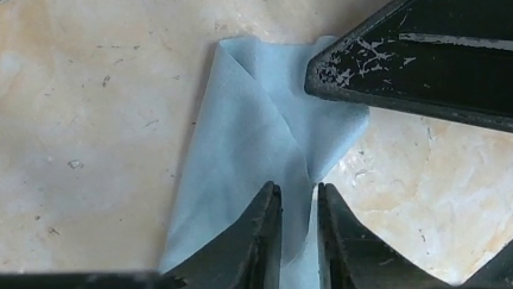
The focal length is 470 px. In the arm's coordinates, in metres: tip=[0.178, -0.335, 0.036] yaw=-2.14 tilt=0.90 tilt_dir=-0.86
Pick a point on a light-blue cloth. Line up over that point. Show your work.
Light-blue cloth: pixel (263, 130)
Where the gripper would land: (278, 186)
Offset right in the picture ≈ -0.007 m
Offset up in the picture ≈ 0.022 m
Picture right, in the arm's axes = (cos(yaw), sin(yaw)) = (cos(-2.14), sin(-2.14)) = (-0.539, -0.842)
Picture up, in the arm's axes = (-sin(yaw), cos(yaw)) = (0.842, -0.539)
Move = offset right × picture right + offset up × picture up = -0.007 × (-0.539, -0.842) + 0.022 × (0.842, -0.539) = (0.022, -0.006) m
Goal = tip + move = (0.178, -0.335) + (0.022, -0.006) = (0.200, -0.341) m
Distance to move = √(0.022² + (-0.006)²) = 0.023 m
Lined up before the move (within 0.02 m)? 0.023 ≥ 0.02, so no
